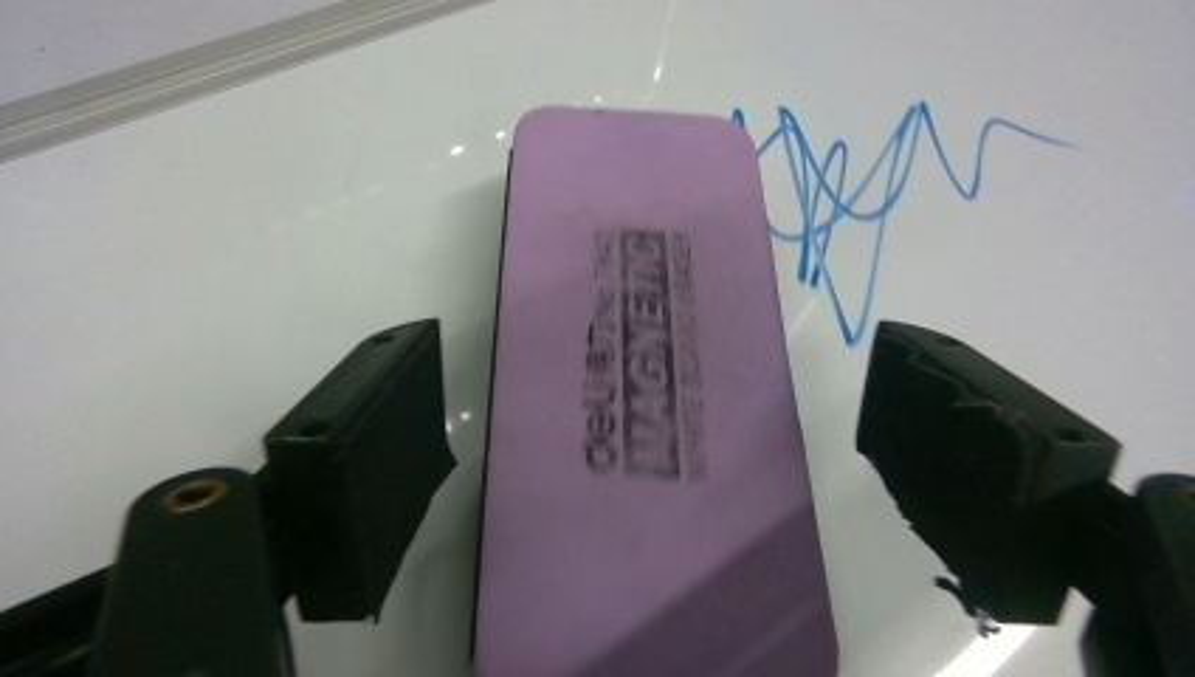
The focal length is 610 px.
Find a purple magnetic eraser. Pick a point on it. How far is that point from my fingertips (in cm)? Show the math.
Where the fingertips would meet: at (649, 379), depth ≈ 11.4 cm
Purple magnetic eraser: at (652, 574), depth ≈ 7.3 cm
Forward = object depth - fingertip depth = 7.3 - 11.4 = -4.1 cm
Right of the fingertips ≈ -0.3 cm
Down from the fingertips ≈ 2.1 cm
Straight-line distance = sqrt(forward^2 + right^2 + down^2) = sqrt((-4.1)^2 + (-0.3)^2 + 2.1^2) = 4.6 cm
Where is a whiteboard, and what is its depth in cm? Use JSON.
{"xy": [271, 221], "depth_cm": 14.4}
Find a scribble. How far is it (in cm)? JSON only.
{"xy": [832, 207], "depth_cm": 16.0}
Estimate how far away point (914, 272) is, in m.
0.153
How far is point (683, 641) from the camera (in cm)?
7.0
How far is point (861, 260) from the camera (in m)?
0.153
